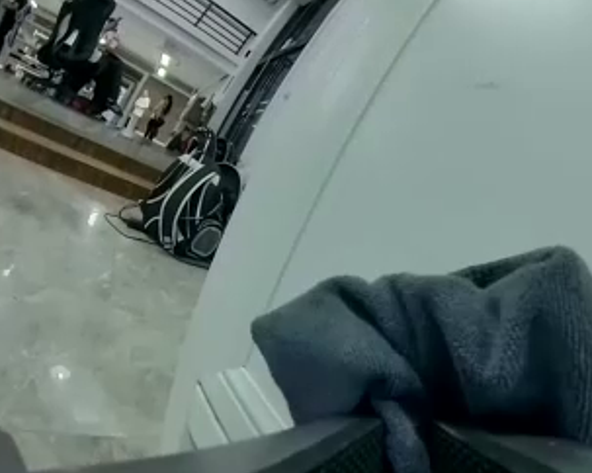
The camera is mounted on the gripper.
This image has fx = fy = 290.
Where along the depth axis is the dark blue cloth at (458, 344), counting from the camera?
~0.063 m
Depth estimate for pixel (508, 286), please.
~0.063 m
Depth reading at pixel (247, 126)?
~4.287 m
